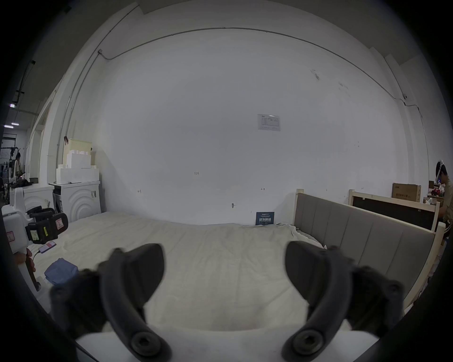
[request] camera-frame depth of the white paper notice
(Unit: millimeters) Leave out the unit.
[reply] 1157
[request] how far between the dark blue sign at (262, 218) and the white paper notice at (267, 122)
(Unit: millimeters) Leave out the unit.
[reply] 912
